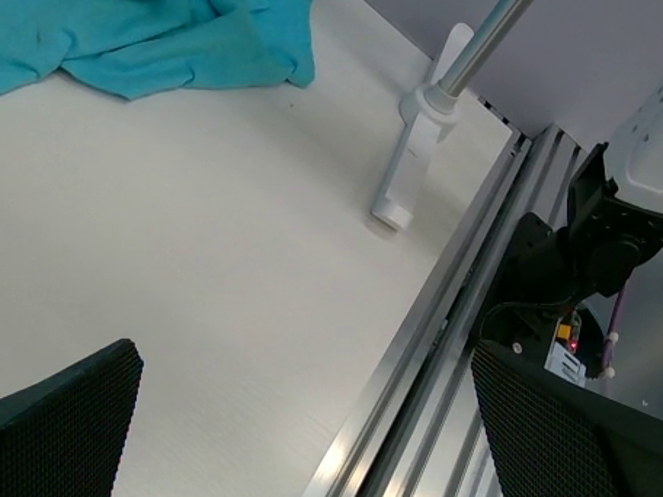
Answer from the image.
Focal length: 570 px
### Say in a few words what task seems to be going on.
Handling or folding a cloth

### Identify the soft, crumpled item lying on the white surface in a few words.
A piece of cloth

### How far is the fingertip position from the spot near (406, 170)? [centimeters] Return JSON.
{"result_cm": 38.3}

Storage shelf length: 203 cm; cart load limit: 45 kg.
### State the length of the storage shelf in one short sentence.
The storage shelf is 203 cm long.

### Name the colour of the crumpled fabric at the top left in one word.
Teal

